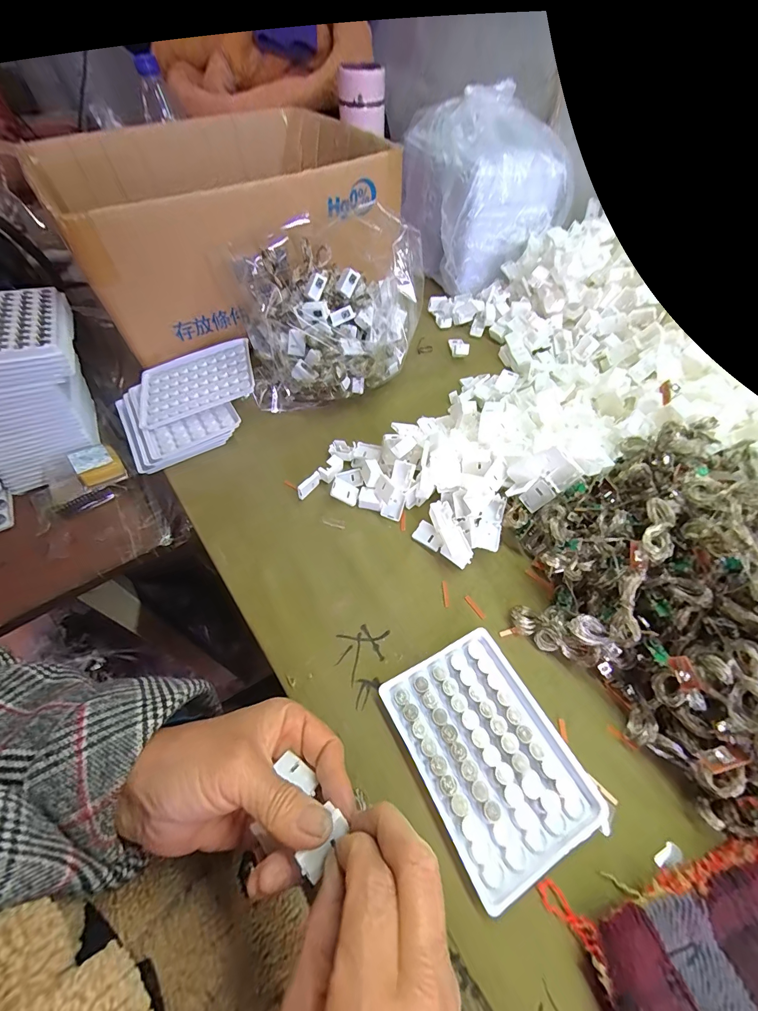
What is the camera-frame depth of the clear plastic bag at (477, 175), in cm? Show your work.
Opposite edges: (424, 268), (568, 150)
True size parallel to the image plane ≈ 26.7 cm
Size in pixels = √((568 - 424)² + (268 - 150)²) = 186 px
Focal length ≈ 380 px
Depth = focal length · true size / size in pixels = 380 · 26.7 / 186 = 54.5 cm
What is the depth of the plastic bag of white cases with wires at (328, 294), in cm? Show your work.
Opposite edges: (305, 218), (337, 401)
True size parallel to the image plane ≈ 21.4 cm
Size in pixels = √((337 - 305)² + (401 - 218)²) = 186 px
Depth = focal length · true size / size in pixels = 380 · 21.4 / 186 = 43.7 cm
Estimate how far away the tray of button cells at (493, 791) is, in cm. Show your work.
Opposite edges: (427, 658), (551, 869)
True size parallel to the image plane ≈ 16.3 cm
Size in pixels = √((551 - 427)² + (869 - 658)²) = 245 px
Depth = focal length · true size / size in pixels = 380 · 16.3 / 245 = 25.3 cm
